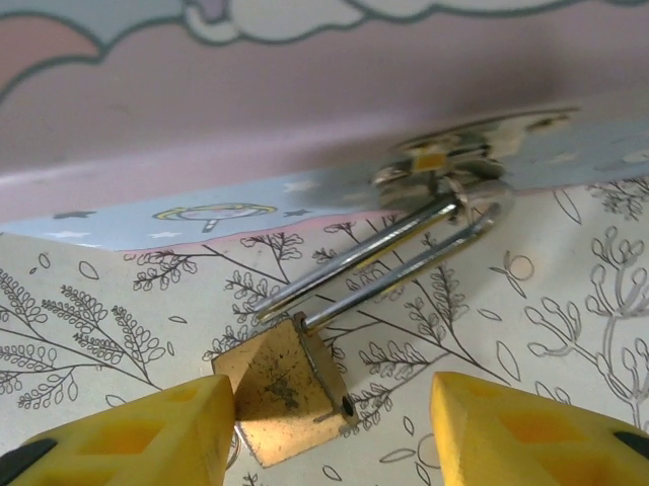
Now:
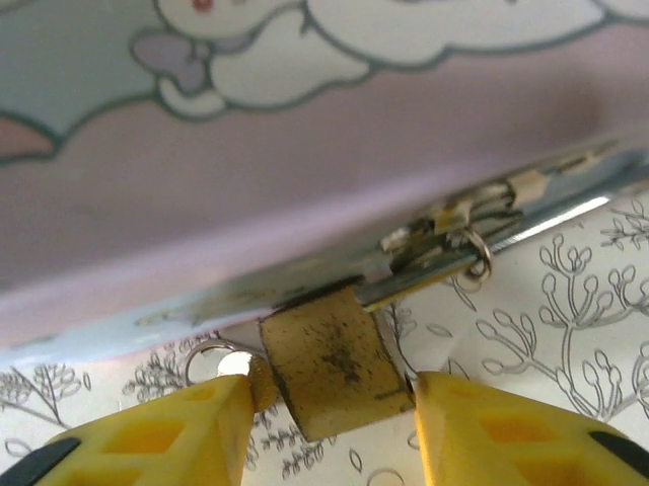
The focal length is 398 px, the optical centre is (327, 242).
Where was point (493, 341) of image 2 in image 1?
[539, 326]
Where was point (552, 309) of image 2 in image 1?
[598, 298]
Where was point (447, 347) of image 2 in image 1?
[497, 329]
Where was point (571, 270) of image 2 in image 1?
[621, 262]
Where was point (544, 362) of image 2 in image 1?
[586, 348]
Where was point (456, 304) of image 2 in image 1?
[507, 290]
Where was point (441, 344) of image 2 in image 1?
[491, 326]
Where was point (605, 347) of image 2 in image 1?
[645, 336]
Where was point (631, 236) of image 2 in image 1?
out of view
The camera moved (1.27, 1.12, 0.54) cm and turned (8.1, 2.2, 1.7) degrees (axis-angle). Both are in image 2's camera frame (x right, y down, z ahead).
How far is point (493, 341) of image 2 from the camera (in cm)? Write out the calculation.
Same point in image 1: (539, 326)
Lens distortion: small
With the camera's turn undone = (539, 326) rotated by (-8.1, -2.2, -1.7) degrees = (531, 378)
Disparity in x = 531 - 493 = 38 px
Pixels from centre = 531 - 327 = 204 px
Depth = (focal length * move right - pixels from centre * move ahead) / disparity = (398 * 1.27 - 204 * 0.54) / 38 = (505.46 - 110.16) / 38 = 395.3 / 38 = 10.4 cm
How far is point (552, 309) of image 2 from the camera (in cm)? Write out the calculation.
Same point in image 1: (598, 298)
Lens distortion: small
With the camera's turn undone = (598, 298) rotated by (-8.1, -2.2, -1.7) degrees = (586, 347)
Disparity in y = 347 - 309 = 38 px
Pixels from centre = 347 - 242 = 105 px
Depth = (focal length * move down - pixels from centre * move ahead) / disparity = (398 * 1.12 - 105 * 0.54) / 38 = (445.76 - 56.7) / 38 = 389.06 / 38 = 10.2 cm
